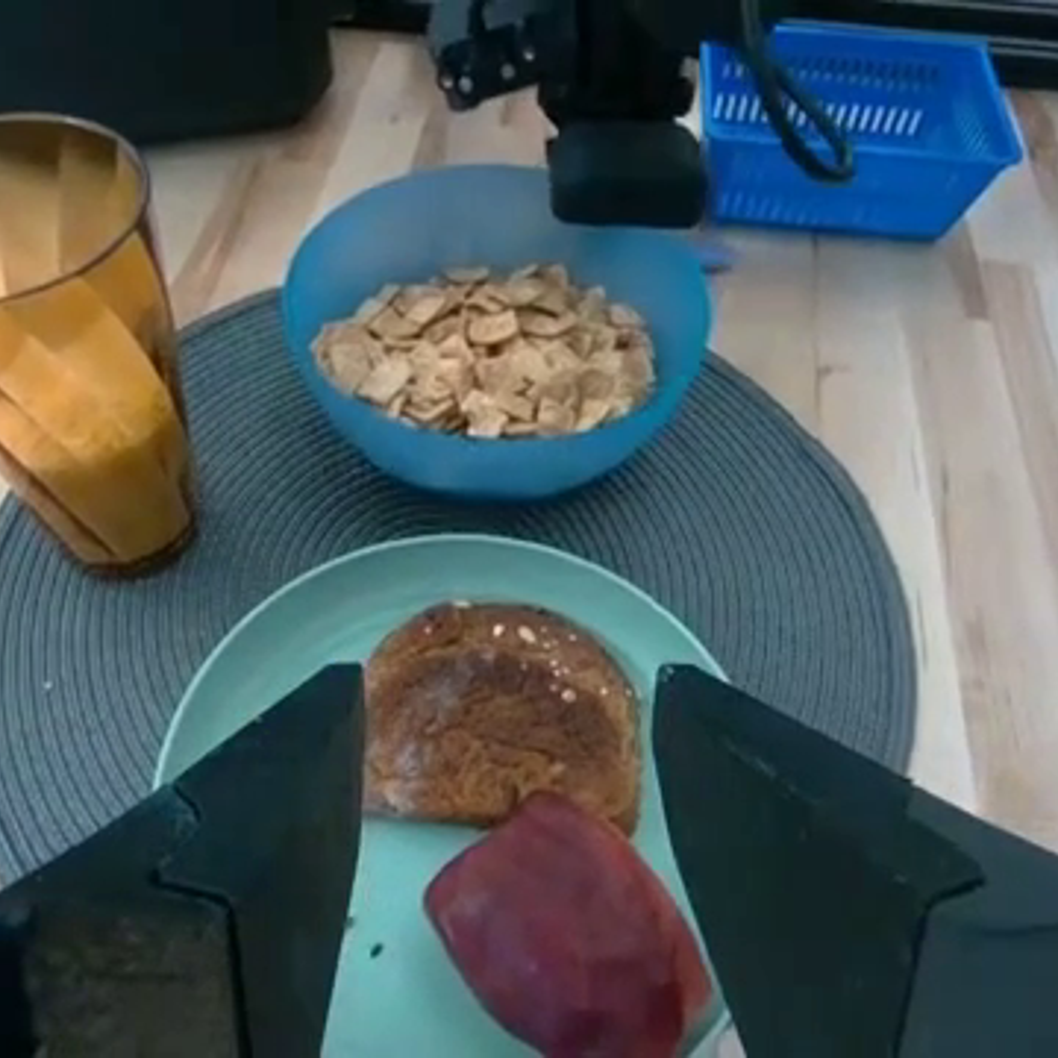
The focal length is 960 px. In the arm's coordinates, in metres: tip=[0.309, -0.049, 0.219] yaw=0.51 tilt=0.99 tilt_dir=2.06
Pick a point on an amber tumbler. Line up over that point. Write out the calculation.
Amber tumbler: at (39, 339)
Spot straight below the gripper: (444, 1041)
Offset right in the picture ≈ -0.116 m
Offset up in the picture ≈ 0.154 m
Picture right, in the arm's axes = (cos(yaw), sin(yaw)) = (cos(0.51), sin(0.51)) = (0.873, 0.488)
Picture up, in the arm's axes = (-sin(yaw), cos(yaw)) = (-0.488, 0.873)
Move = offset right * picture right + offset up * picture up = -0.116 * (0.873, 0.488) + 0.154 * (-0.488, 0.873) = (-0.176, 0.078) m
New position = tip + move = (0.309, -0.049) + (-0.176, 0.078) = (0.133, 0.029) m
Distance to move = sqrt((-0.176)^2 + 0.078^2) = 0.193 m
Already lined up (within 0.02 m)? 0.193 >= 0.02, so no
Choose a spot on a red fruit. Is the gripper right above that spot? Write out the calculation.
Red fruit: at (565, 912)
Spot straight below the gripper: (444, 1041)
Offset right in the picture ≈ 0.031 m
Offset up in the picture ≈ 0.023 m
Picture right, in the arm's axes = (cos(yaw), sin(yaw)) = (cos(0.51), sin(0.51)) = (0.873, 0.488)
Picture up, in the arm's axes = (-sin(yaw), cos(yaw)) = (-0.488, 0.873)
Move = offset right * picture right + offset up * picture up = 0.031 * (0.873, 0.488) + 0.023 * (-0.488, 0.873) = (0.016, 0.035) m
New position = tip + move = (0.309, -0.049) + (0.016, 0.035) = (0.325, -0.014) m
Distance to move = sqrt(0.016^2 + 0.035^2) = 0.038 m
Lined up (within 0.02 m)? 0.038 >= 0.02, so no
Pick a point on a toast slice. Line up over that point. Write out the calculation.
Toast slice: at (492, 706)
Spot straight below the gripper: (444, 1041)
Offset right in the picture ≈ 0.016 m
Offset up in the picture ≈ 0.099 m
Picture right, in the arm's axes = (cos(yaw), sin(yaw)) = (cos(0.51), sin(0.51)) = (0.873, 0.488)
Picture up, in the arm's axes = (-sin(yaw), cos(yaw)) = (-0.488, 0.873)
Move = offset right * picture right + offset up * picture up = 0.016 * (0.873, 0.488) + 0.099 * (-0.488, 0.873) = (-0.034, 0.094) m
New position = tip + move = (0.309, -0.049) + (-0.034, 0.094) = (0.275, 0.045) m
Distance to move = sqrt((-0.034)^2 + 0.094^2) = 0.100 m
Already lined up (within 0.02 m)? 0.100 >= 0.02, so no
